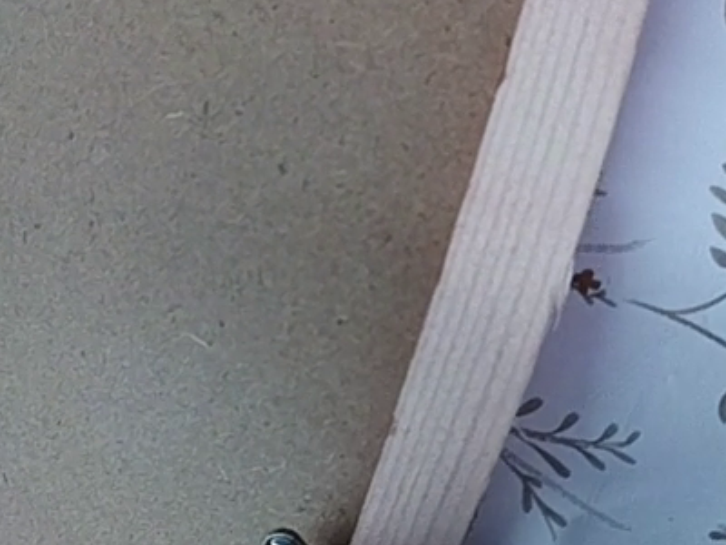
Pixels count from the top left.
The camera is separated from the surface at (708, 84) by 8 centimeters.
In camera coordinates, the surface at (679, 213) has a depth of 9 centimeters.
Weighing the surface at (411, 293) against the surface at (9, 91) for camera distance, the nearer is the surface at (411, 293).
